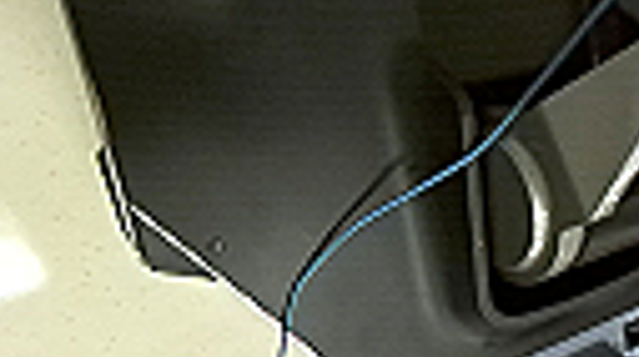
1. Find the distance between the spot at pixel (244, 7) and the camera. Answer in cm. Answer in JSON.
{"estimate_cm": 31.0}
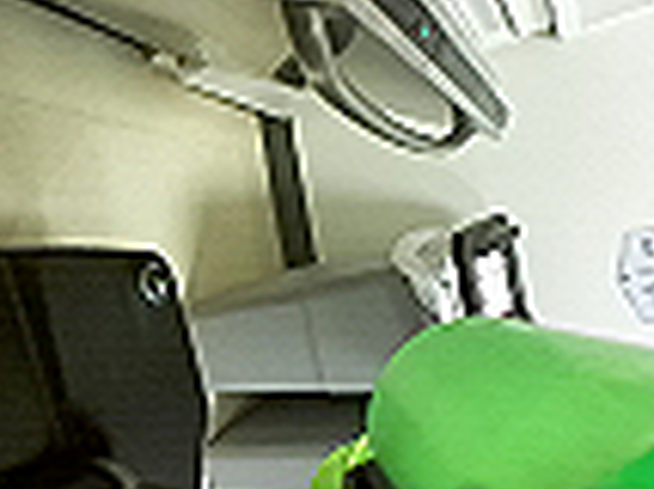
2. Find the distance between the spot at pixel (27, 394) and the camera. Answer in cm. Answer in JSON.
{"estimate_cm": 59.4}
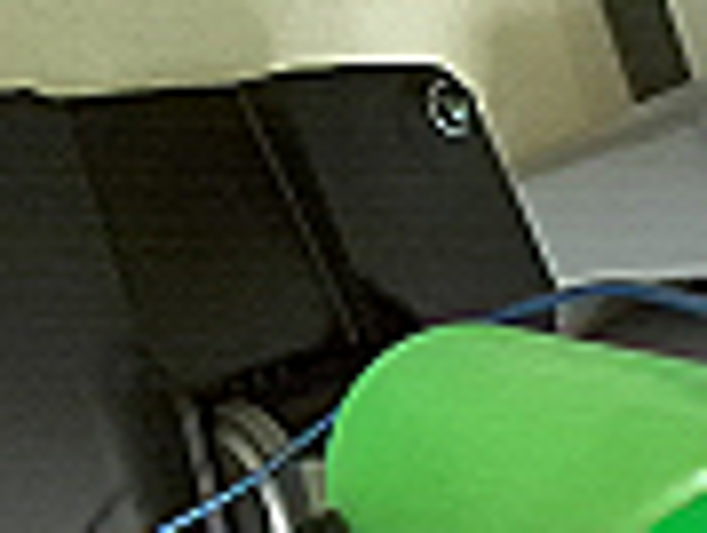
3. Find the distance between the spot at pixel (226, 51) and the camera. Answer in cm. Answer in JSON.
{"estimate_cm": 90.9}
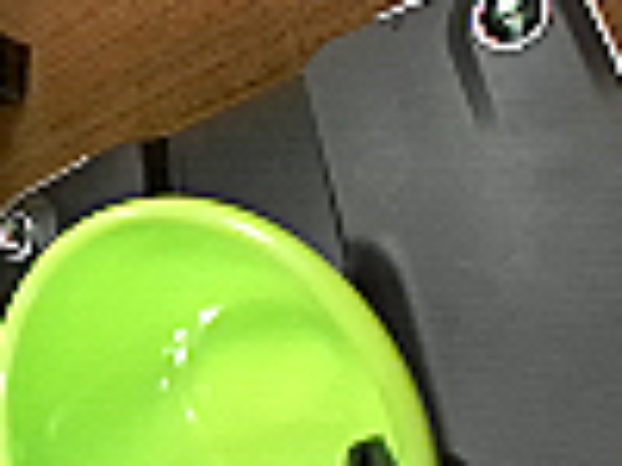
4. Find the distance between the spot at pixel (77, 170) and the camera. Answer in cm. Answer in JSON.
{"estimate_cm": 61.8}
